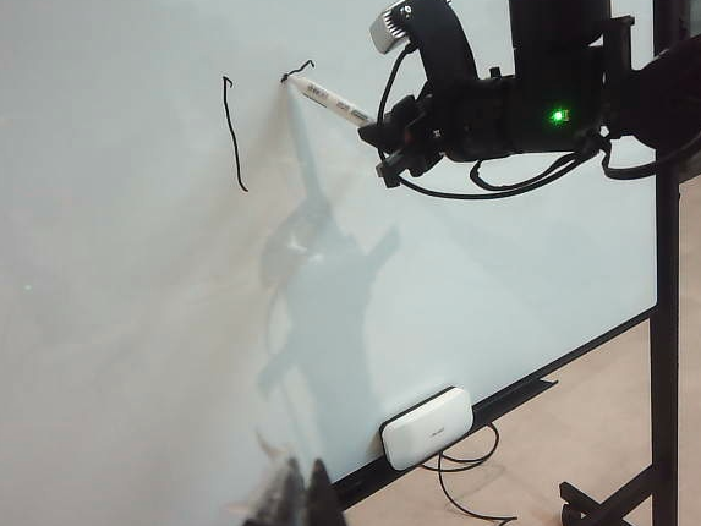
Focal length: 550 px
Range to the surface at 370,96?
~59 centimeters
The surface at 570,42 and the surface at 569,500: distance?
~127 centimeters
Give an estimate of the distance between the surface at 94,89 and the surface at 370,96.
~26 centimeters
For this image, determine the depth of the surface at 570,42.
~34 centimeters
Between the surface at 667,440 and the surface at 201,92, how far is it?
~100 centimeters
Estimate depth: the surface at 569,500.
~132 centimeters
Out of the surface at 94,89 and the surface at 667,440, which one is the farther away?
the surface at 667,440
